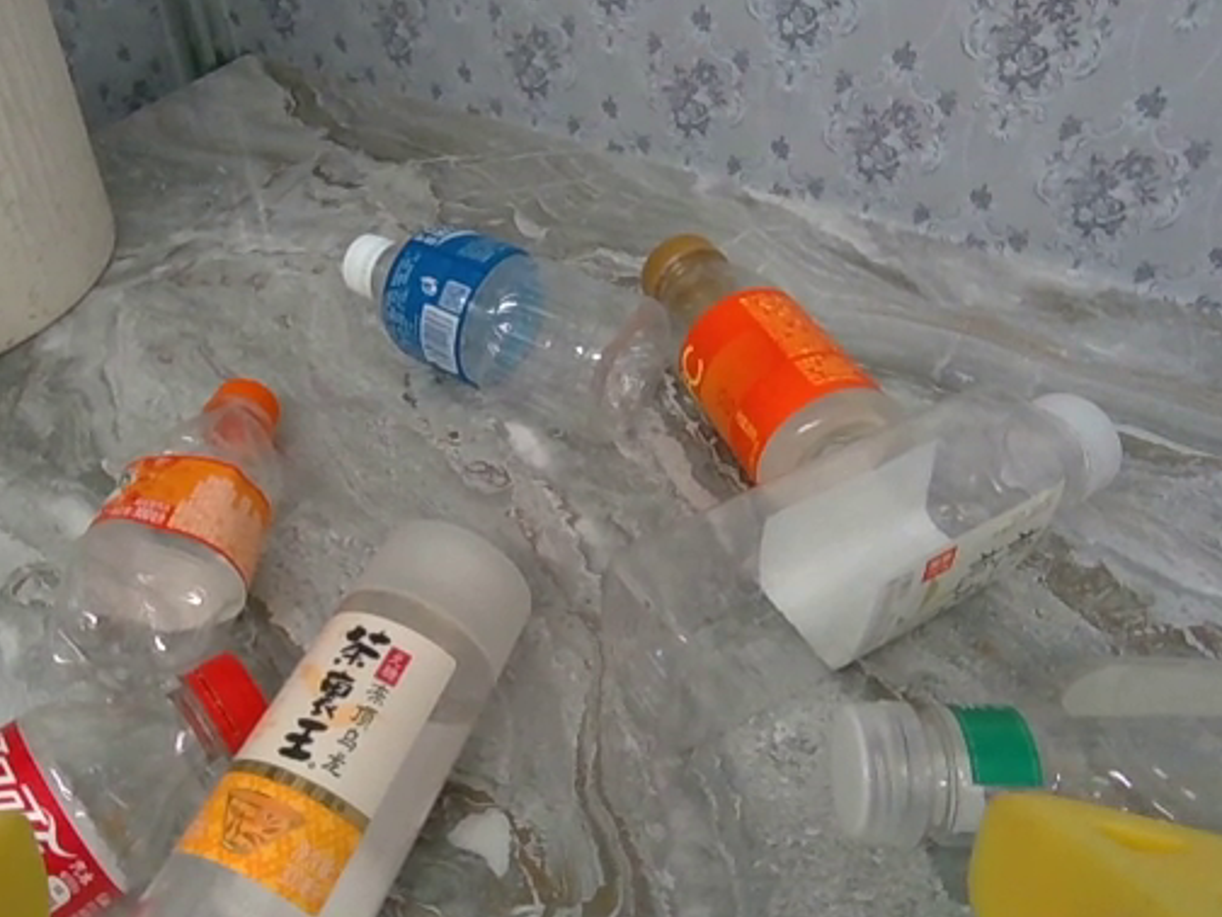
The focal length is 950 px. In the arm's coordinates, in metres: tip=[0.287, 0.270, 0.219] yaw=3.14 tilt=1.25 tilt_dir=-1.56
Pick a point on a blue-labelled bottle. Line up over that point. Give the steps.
Blue-labelled bottle: at (573, 350)
Going straight down, the gripper lands: below the picture
Gap right in the picture ≈ 0.023 m
Gap up in the picture ≈ 0.275 m
Picture right, in the arm's axes = (cos(yaw), sin(yaw)) = (cos(3.14), sin(3.14)) = (-1.000, 0.002)
Picture up, in the arm's axes = (-sin(yaw), cos(yaw)) = (-0.002, -1.000)
Move = gap right × picture right + gap up × picture up = 0.023 × (-1.000, 0.002) + 0.275 × (-0.002, -1.000) = (-0.024, -0.275) m
Target = tip + move = (0.287, 0.270) + (-0.024, -0.275) = (0.263, -0.005) m
Distance to move = √((-0.024)² + (-0.275)²) = 0.276 m
Lined up before the move (within 0.02 m)? 0.276 ≥ 0.02, so no
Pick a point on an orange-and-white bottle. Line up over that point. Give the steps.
Orange-and-white bottle: at (762, 367)
Going straight down, the gripper lands: below the picture
Gap right in the picture ≈ 0.093 m
Gap up in the picture ≈ 0.249 m
Picture right, in the arm's axes = (cos(yaw), sin(yaw)) = (cos(3.14), sin(3.14)) = (-1.000, 0.002)
Picture up, in the arm's axes = (-sin(yaw), cos(yaw)) = (-0.002, -1.000)
Move = gap right × picture right + gap up × picture up = 0.093 × (-1.000, 0.002) + 0.249 × (-0.002, -1.000) = (-0.093, -0.249) m
Target = tip + move = (0.287, 0.270) + (-0.093, -0.249) = (0.194, 0.021) m
Distance to move = √((-0.093)² + (-0.249)²) = 0.266 m
Lined up before the move (within 0.02 m)? 0.266 ≥ 0.02, so no
